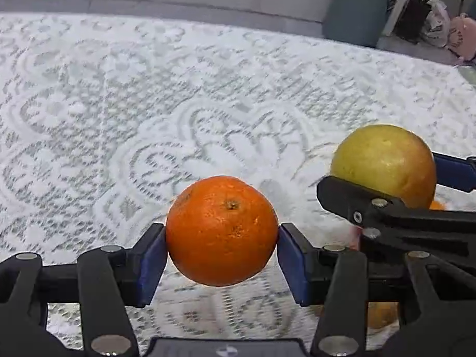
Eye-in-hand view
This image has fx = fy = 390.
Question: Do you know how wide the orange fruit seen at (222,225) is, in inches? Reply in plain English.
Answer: 1.7in wide.

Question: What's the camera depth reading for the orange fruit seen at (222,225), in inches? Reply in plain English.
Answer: Depth: 5.4in.

